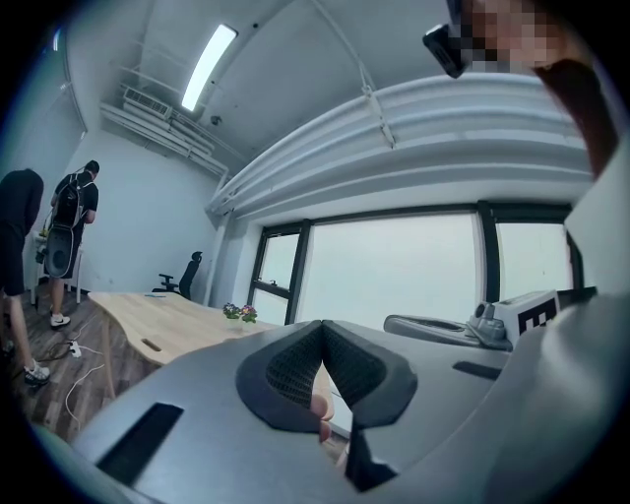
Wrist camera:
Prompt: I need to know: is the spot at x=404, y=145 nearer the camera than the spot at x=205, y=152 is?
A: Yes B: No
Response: A

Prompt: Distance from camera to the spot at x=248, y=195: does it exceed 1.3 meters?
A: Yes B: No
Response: A

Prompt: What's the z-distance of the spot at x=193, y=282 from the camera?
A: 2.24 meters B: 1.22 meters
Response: A

